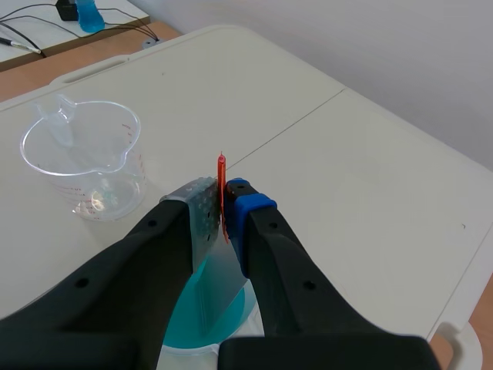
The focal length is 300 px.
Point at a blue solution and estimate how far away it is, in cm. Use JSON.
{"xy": [91, 22], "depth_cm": 87.4}
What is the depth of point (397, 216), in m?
0.344
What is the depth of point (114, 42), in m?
0.879
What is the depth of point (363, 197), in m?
0.356
